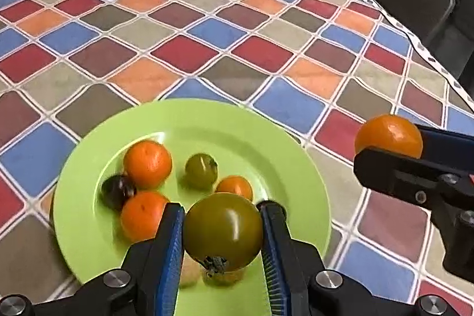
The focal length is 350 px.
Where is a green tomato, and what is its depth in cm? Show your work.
Location: (222, 230)
Edges: (196, 260), (252, 203)
Size in pixels = sqrt((252 - 196)^2 + (260 - 203)^2) = 80 px
Physical size: about 2.5 cm
Depth = focal length * physical size / size in pixels = 350 * 2.5 / 80 = 10.9 cm
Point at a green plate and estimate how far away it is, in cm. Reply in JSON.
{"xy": [282, 146], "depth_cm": 31.8}
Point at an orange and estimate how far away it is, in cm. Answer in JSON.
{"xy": [388, 136], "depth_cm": 14.7}
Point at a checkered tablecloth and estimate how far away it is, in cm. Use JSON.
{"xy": [169, 33], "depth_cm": 47.0}
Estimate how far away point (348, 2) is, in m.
0.653
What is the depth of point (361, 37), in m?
0.546
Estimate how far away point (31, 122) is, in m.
0.323
